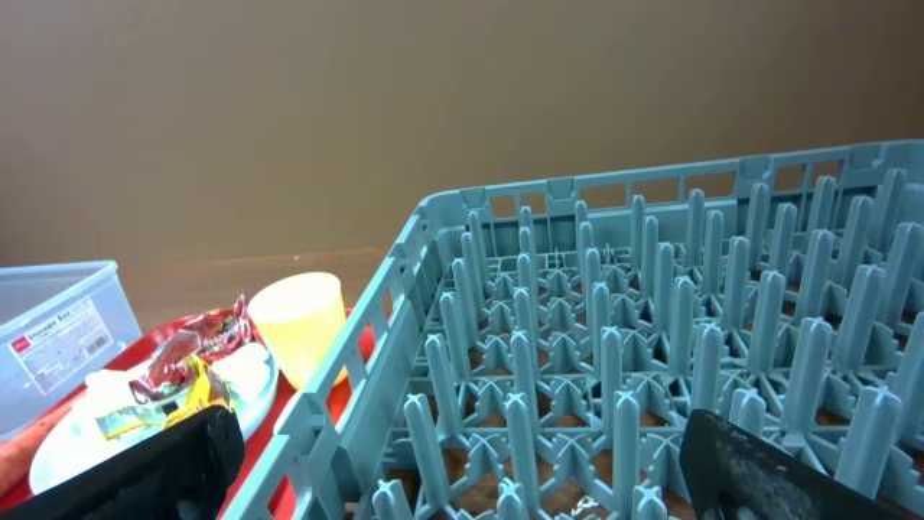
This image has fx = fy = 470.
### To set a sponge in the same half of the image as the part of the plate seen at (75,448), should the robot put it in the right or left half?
left

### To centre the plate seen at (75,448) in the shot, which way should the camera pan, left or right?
left

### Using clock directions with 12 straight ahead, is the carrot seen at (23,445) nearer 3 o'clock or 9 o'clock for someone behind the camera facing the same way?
9 o'clock

